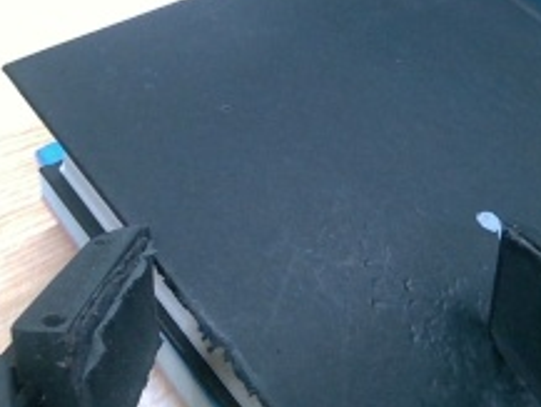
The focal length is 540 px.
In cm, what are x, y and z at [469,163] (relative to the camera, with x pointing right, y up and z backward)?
(4.7, 0.9, -12.8)

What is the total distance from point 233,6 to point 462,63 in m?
0.068

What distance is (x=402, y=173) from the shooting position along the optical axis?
0.122 meters

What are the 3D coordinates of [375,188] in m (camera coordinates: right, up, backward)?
(0.022, 0.003, -0.117)

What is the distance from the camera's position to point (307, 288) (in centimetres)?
9.8

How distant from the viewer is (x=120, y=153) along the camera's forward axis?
11.4cm

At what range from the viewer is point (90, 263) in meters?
0.080

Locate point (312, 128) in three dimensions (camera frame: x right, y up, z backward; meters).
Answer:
(0.010, 0.017, -0.128)

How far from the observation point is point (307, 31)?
0.513 ft

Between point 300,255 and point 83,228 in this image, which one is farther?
point 83,228

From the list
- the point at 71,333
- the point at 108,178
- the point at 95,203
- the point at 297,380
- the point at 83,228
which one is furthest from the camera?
the point at 83,228

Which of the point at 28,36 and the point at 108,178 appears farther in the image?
the point at 28,36

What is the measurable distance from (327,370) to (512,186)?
0.067 meters

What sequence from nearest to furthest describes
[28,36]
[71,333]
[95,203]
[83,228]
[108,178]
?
[71,333]
[108,178]
[95,203]
[83,228]
[28,36]

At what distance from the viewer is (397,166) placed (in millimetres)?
123

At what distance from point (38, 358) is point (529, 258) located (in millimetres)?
71

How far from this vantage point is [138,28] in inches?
5.76

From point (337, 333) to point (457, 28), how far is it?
0.114 metres

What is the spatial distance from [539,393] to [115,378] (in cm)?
6.2

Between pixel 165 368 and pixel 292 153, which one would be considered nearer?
pixel 292 153

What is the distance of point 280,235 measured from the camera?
10.3cm

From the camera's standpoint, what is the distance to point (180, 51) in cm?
14.1
